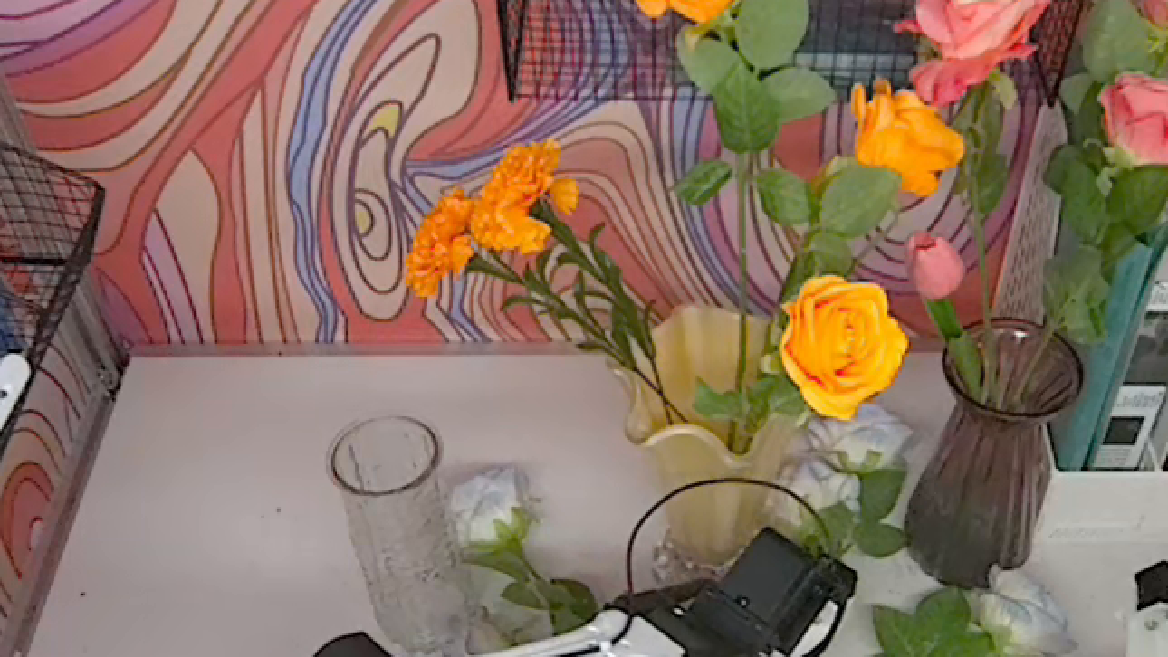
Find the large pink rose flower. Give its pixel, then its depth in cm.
(975, 17), 75.9 cm
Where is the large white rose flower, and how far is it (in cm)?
(920, 650), 100.3 cm
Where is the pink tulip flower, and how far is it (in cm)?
(938, 268), 85.2 cm
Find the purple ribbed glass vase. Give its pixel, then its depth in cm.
(984, 489), 97.3 cm
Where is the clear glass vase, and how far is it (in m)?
(393, 491), 0.883 m
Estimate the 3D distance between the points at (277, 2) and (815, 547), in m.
0.590
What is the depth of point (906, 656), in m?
1.002
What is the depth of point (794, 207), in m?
0.837
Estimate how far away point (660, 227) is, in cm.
117.1
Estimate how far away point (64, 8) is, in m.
1.001
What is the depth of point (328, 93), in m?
1.069
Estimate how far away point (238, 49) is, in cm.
103.5
